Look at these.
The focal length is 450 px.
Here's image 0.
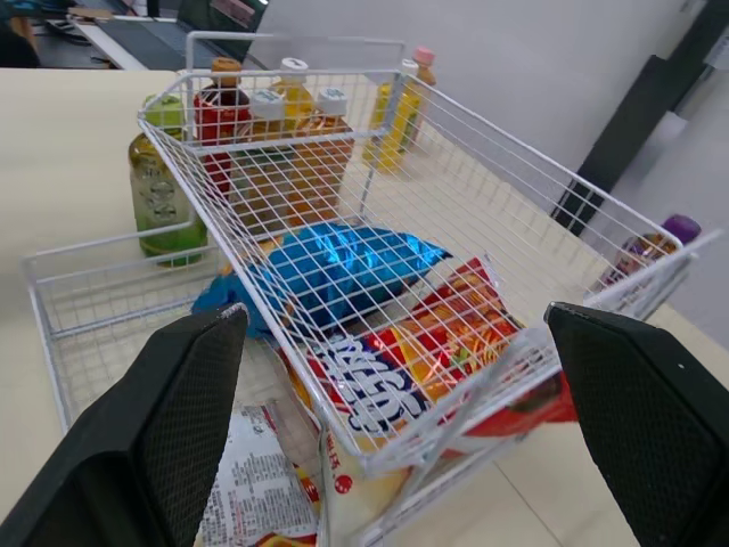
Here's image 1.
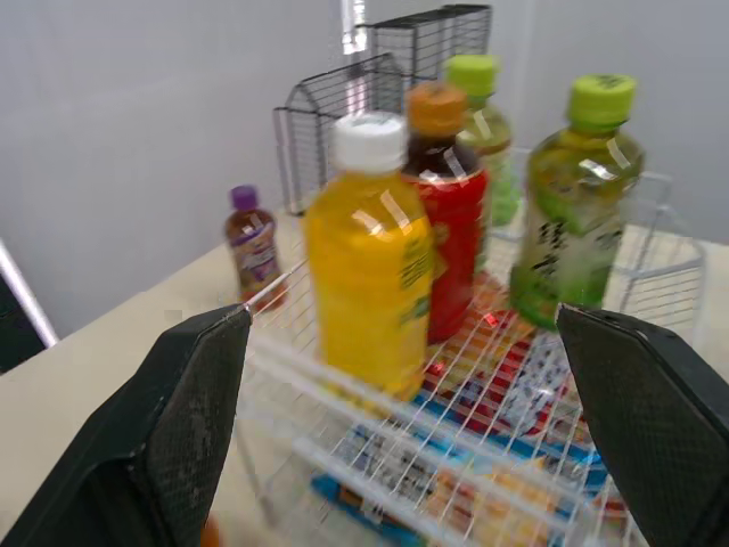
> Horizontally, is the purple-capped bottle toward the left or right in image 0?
right
